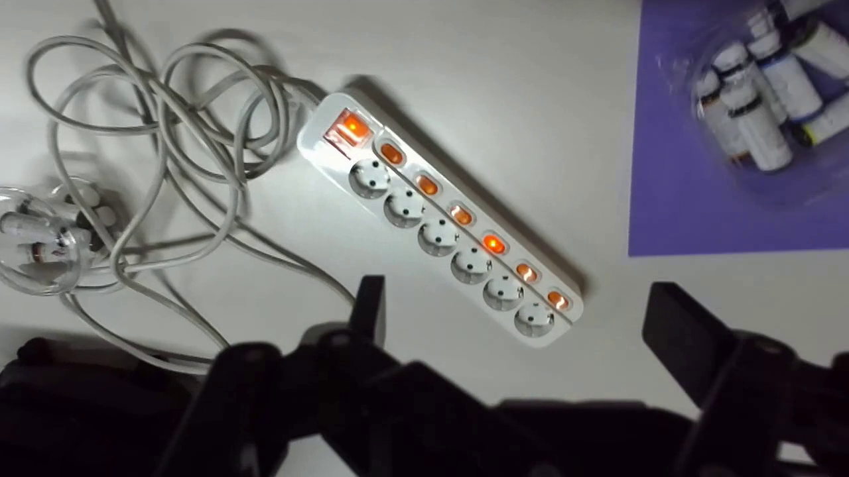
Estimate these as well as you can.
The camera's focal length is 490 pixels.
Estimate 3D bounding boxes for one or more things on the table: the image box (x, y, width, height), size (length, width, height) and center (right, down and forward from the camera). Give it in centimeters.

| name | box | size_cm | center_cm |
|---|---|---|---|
| white power strip | [298, 89, 286, 259] | [30.8, 8.4, 4.0] | [2.3, -1.8, 46.7] |

